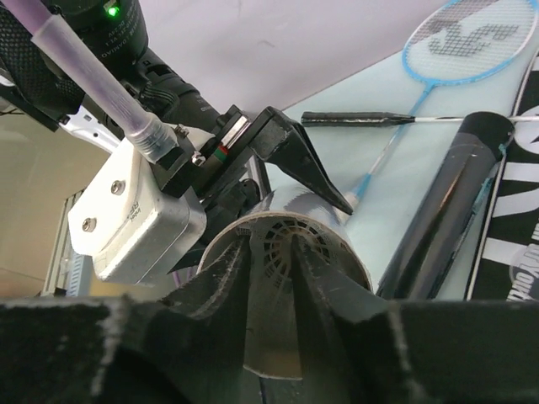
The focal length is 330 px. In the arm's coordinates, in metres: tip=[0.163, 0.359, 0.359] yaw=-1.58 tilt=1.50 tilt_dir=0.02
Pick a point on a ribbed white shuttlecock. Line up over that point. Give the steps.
Ribbed white shuttlecock: pixel (283, 242)
Going straight down, the gripper lands at: (271, 242)
Error right in the picture ≈ 0.004 m
Error up in the picture ≈ 0.001 m
Picture right, in the arm's axes = (cos(yaw), sin(yaw)) = (cos(-1.58), sin(-1.58)) = (-0.009, -1.000)
Picture up, in the arm's axes = (-sin(yaw), cos(yaw)) = (1.000, -0.009)
Move = error right × picture right + error up × picture up = 0.004 × (-0.009, -1.000) + 0.001 × (1.000, -0.009) = (0.001, -0.004) m
New position = tip + move = (0.163, 0.359) + (0.001, -0.004) = (0.164, 0.355) m
Distance to move = √(0.001² + (-0.004)²) = 0.004 m
Lined up before the move (within 0.02 m)? 0.004 < 0.02, so yes
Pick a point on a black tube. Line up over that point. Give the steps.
Black tube: pixel (446, 210)
Going straight down, the gripper lands at: (271, 242)
Error right in the picture ≈ 0.110 m
Error up in the picture ≈ 0.154 m
Picture right, in the arm's axes = (cos(yaw), sin(yaw)) = (cos(-1.58), sin(-1.58)) = (-0.009, -1.000)
Picture up, in the arm's axes = (-sin(yaw), cos(yaw)) = (1.000, -0.009)
Move = error right × picture right + error up × picture up = 0.110 × (-0.009, -1.000) + 0.154 × (1.000, -0.009) = (0.153, -0.111) m
New position = tip + move = (0.163, 0.359) + (0.153, -0.111) = (0.316, 0.248) m
Distance to move = √(0.153² + (-0.111)²) = 0.189 m
Lined up before the move (within 0.02 m)? 0.189 ≥ 0.02, so no
